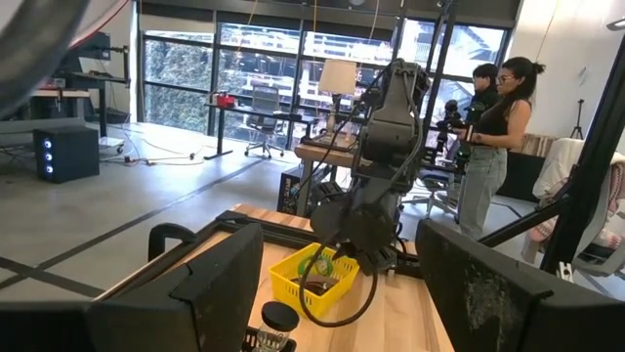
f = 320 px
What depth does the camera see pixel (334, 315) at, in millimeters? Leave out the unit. 531
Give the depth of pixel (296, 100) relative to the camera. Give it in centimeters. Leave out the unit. 465
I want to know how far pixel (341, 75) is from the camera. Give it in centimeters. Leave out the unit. 211
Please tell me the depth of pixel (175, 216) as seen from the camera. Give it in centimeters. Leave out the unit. 270
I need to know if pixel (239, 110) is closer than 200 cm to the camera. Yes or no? no
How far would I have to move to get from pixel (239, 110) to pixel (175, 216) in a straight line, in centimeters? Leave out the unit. 218
